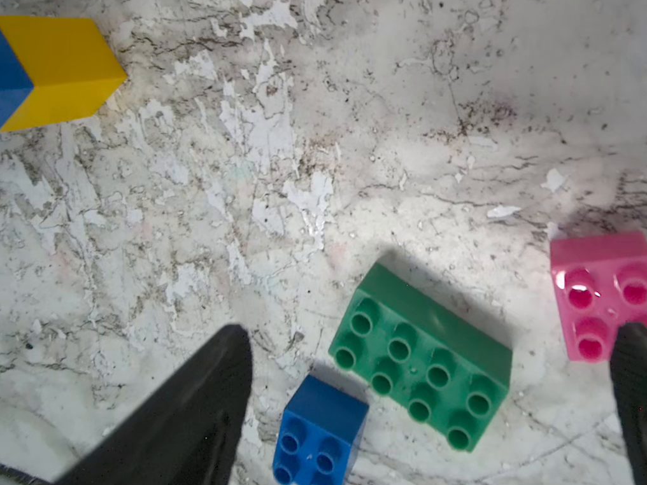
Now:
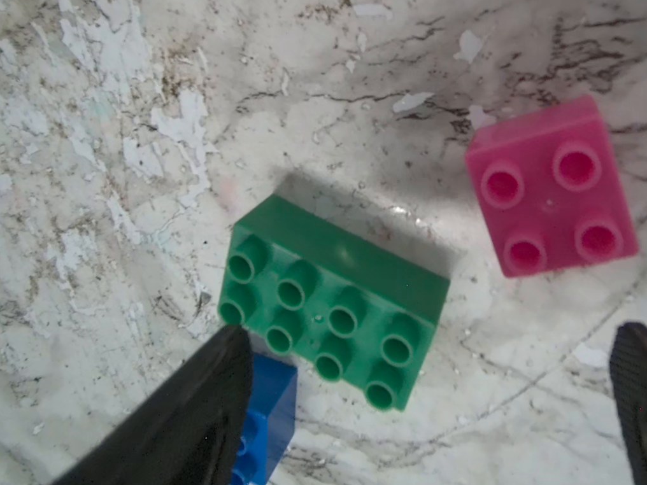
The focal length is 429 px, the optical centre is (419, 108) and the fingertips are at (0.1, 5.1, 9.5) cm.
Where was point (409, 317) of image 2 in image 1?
[488, 379]
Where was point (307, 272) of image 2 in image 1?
[410, 333]
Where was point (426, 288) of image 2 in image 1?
[499, 356]
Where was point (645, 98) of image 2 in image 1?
out of view
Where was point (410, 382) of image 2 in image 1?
[481, 431]
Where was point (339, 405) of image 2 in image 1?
[400, 441]
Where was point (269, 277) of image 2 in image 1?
[379, 333]
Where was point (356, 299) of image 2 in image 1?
[449, 360]
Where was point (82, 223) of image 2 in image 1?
[199, 259]
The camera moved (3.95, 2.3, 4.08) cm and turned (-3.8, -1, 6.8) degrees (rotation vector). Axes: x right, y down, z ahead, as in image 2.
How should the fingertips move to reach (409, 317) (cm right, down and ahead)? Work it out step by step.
In image 1: (488, 379)
Lens distortion: small
With the camera's turn undone = (488, 379) rotated by (3.8, 1, -6.8) degrees = (522, 332)
Parallax in x = 522 − 409 = 113 px
Pixels from centre = 522 − 419 = 103 px
Depth = (focal length × move right − pixels from centre × move ahead) ÷ parallax = (429 × 3.95 − 103 × 4.08) ÷ 113 = (1694.55 − 420.24) ÷ 113 = 1274.31 ÷ 113 = 11.3 cm
Right of the camera ≈ -0.3 cm
Down from the camera ≈ 5.1 cm
Offset = (right, down, depth) − fingertips = (-0.3, 5.1, 11.3) − (0.1, 5.1, 9.5) = (-0.4, 0.0, 1.8) cm
Would closing now pinch that exact spot? maybe
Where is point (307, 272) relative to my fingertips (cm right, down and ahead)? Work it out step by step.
In image 1: (410, 333)
Lens distortion: small
With the camera's turn undone = (410, 333) rotated by (3.8, 1, -6.8) degrees = (442, 297)
Parallax in x = 442 − 307 = 135 px
Pixels from centre = 442 − 419 = 23 px
Depth = (focal length × move right − pixels from centre × move ahead) ÷ parallax = (429 × 3.95 − 23 × 4.08) ÷ 135 = (1694.55 − 93.84) ÷ 135 = 1600.71 ÷ 135 = 11.9 cm
Right of the camera ≈ -3.1 cm
Down from the camera ≈ 4.2 cm
Offset = (right, down, depth) − fingertips = (-3.1, 4.2, 11.9) − (0.1, 5.1, 9.5) = (-3.2, -0.9, 2.4) cm
Would closing now pinch that exact spot? no
